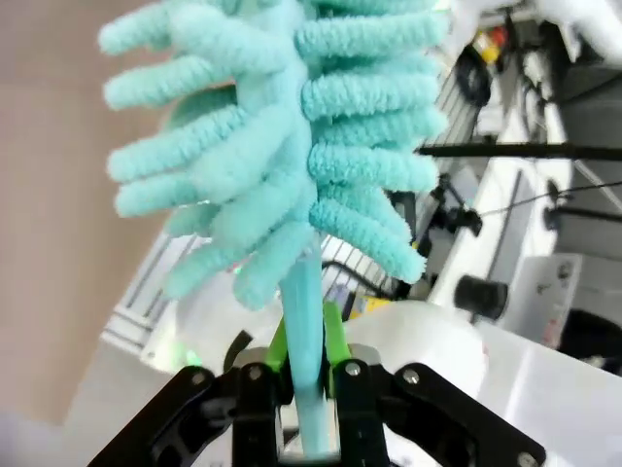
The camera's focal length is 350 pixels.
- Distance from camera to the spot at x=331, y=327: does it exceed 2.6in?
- yes
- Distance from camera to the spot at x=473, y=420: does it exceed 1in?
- yes
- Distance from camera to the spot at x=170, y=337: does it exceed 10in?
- yes
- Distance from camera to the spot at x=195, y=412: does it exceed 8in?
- no
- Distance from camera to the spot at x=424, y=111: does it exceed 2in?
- yes
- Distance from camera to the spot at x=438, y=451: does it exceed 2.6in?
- yes
